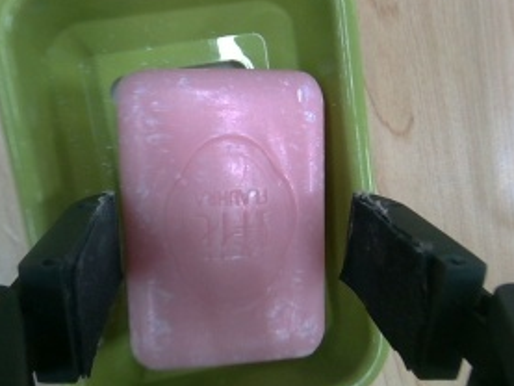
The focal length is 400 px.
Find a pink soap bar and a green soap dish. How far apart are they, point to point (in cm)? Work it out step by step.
Pink soap bar: at (221, 219), depth ≈ 8.8 cm
Green soap dish: at (17, 97), depth ≈ 9.5 cm
Offset in the image plane ≈ 5.6 cm
Depth offset = 9.5 - 8.8 = 0.7 cm
Straight-line distance = sqrt(offset in the image plane^2 + depth offset^2) = sqrt(5.6^2 + 0.7^2) = 5.6 cm
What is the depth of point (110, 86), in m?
0.120
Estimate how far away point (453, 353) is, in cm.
6.7
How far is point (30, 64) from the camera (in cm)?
10.0
